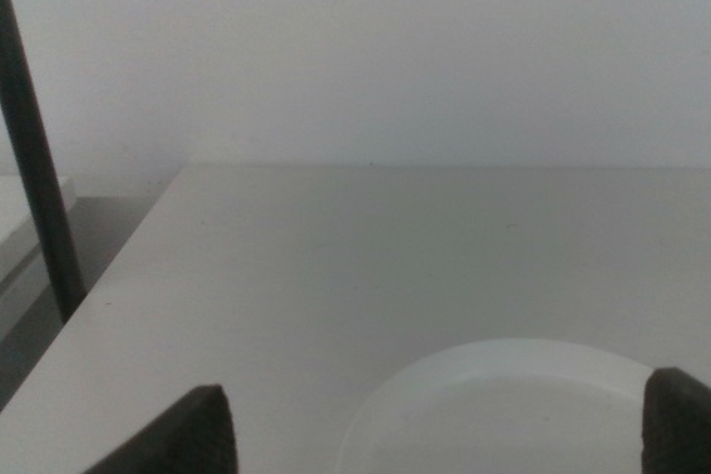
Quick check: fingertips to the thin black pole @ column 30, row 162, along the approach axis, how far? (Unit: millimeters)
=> 293 mm
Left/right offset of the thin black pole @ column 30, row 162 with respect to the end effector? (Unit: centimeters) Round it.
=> left by 23 cm
